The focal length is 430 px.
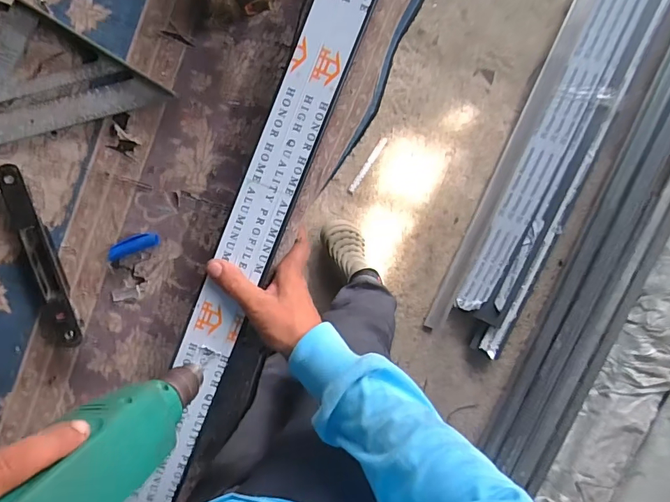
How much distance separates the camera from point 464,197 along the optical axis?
4.097ft

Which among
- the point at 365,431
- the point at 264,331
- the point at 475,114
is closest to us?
the point at 365,431

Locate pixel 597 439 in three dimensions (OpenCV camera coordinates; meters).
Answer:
(0.776, 0.560, 1.337)

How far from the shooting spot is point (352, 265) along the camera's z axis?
1158mm

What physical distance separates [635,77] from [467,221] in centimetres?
59.6

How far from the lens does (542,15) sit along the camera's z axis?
1232mm

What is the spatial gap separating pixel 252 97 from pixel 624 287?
4.246 ft

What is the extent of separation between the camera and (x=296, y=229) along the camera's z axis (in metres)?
0.470

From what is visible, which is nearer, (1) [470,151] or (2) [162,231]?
(2) [162,231]

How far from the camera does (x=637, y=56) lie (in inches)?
48.59

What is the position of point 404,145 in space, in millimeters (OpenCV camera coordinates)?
(190, -294, 1216)

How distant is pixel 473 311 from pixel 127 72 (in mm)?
1083

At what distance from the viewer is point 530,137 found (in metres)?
1.237

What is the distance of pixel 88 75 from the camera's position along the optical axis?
417 millimetres

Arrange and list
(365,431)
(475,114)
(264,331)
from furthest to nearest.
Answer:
(475,114)
(264,331)
(365,431)

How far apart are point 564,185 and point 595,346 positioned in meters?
0.478

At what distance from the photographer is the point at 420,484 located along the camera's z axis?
1.096 feet

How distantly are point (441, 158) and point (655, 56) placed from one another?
63.7 centimetres

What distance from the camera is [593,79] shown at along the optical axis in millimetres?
1221

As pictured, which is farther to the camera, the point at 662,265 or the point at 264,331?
the point at 662,265

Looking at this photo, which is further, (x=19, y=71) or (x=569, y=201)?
(x=569, y=201)

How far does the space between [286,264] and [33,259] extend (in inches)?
10.22

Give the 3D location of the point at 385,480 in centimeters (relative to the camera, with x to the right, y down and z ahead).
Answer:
(4.0, 18.5, 35.1)
